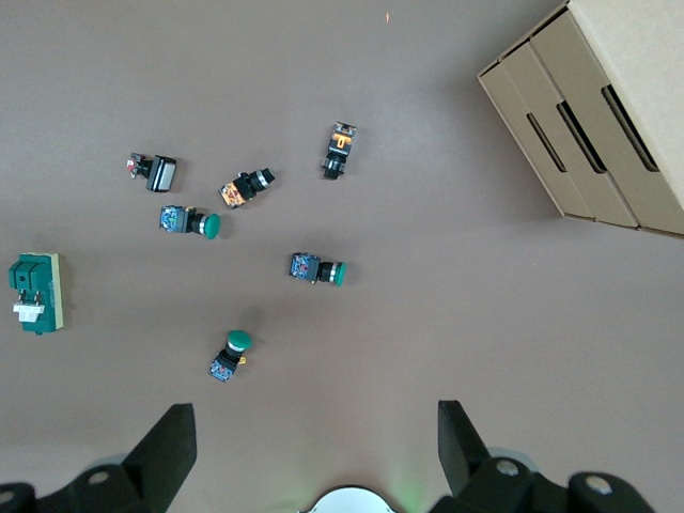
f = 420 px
**How far away from the viewer does the point at (172, 462) sit? Use a full sentence.**
From the lens, the point at (172, 462) is about 5.1 inches away.

**distance camera the point at (270, 398)
Use a full sentence.**
The camera sees the point at (270, 398) at a depth of 26.7 inches.

**camera to the point at (331, 137) distance pls
Use a full sentence.**
From where the picture was taken, the point at (331, 137) is about 23.4 inches away.

**Is the point at (652, 149) further away from the camera than the point at (276, 79)? Answer yes or no.**
No.

**How much distance separates the camera from the point at (506, 241)? Use a full sentence.**
The depth of the point at (506, 241) is 24.4 inches.

**How far back from the lens is the point at (534, 436)? Use a full sentence.**
From where the picture was taken, the point at (534, 436) is about 27.0 inches away.

